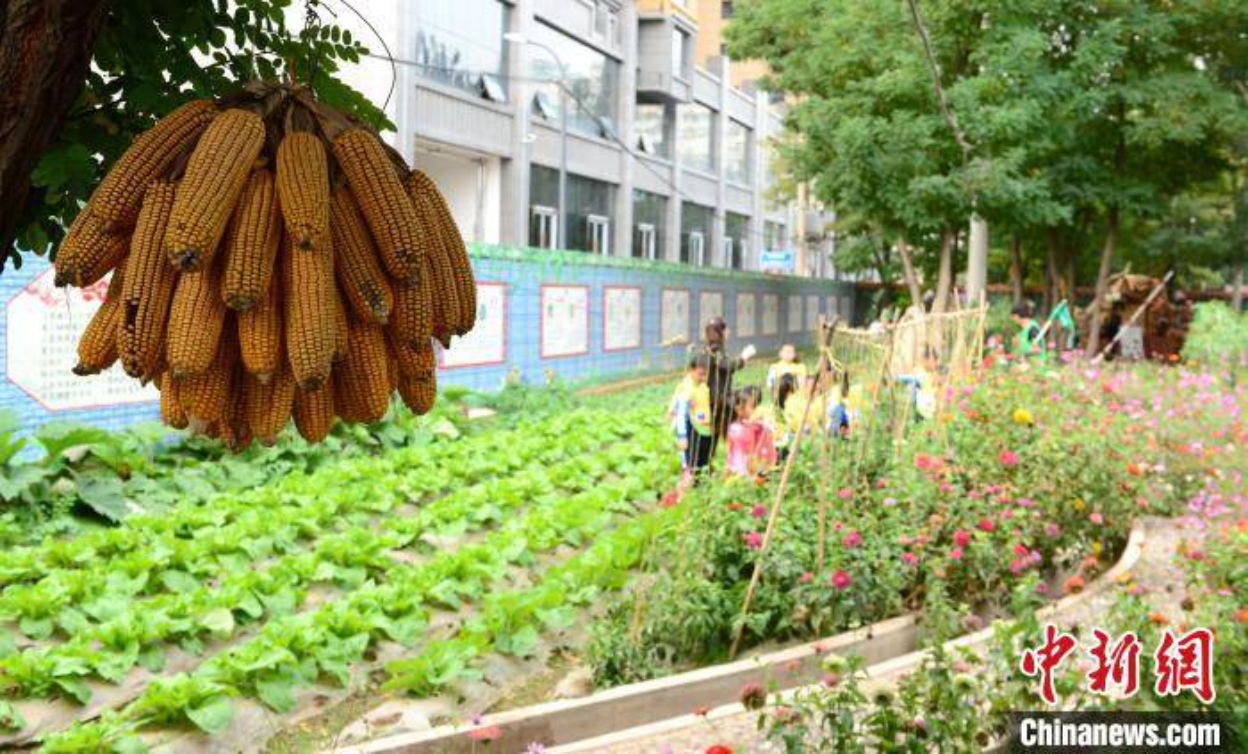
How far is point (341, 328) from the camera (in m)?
1.546
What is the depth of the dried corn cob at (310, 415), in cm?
158.8
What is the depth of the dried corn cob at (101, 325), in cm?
152.7
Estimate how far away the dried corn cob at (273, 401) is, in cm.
153.3
